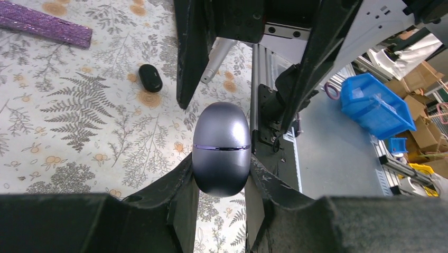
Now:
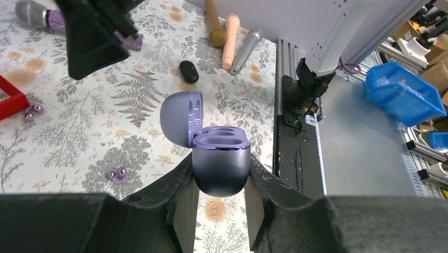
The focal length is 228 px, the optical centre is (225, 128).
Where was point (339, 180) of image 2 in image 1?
hidden
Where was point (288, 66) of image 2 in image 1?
[265, 74]
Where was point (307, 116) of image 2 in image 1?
[285, 131]
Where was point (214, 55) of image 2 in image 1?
hidden
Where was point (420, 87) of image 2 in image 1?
[391, 101]
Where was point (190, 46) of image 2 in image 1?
[154, 46]
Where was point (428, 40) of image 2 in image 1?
[395, 52]
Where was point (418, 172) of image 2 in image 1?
[390, 188]
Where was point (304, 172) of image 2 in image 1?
hidden
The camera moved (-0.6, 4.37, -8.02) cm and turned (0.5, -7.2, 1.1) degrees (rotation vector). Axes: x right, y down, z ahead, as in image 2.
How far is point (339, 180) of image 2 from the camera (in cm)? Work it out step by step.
Same point in image 1: hidden, so can't triangulate
Estimated depth ≈ 56.6 cm
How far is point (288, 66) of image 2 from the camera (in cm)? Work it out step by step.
Same point in image 1: (265, 74)
Lens distortion: small
Corrected for the turn = (265, 74) rotated by (-0.5, 7.2, -1.1) degrees = (294, 73)
Shift in y = 73 - 66 = 7 px, too small to triangulate
Estimated depth ≈ 76.5 cm
